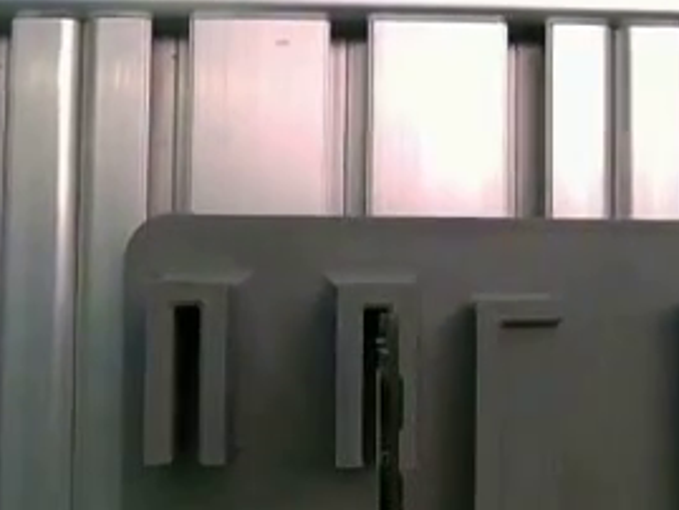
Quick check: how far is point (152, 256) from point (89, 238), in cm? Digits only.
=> 1.6
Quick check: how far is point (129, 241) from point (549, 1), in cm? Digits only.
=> 10.6
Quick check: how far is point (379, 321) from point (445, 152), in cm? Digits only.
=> 4.7
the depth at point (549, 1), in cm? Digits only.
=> 22.3
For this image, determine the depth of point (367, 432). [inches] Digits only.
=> 7.7
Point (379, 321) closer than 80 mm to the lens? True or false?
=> false
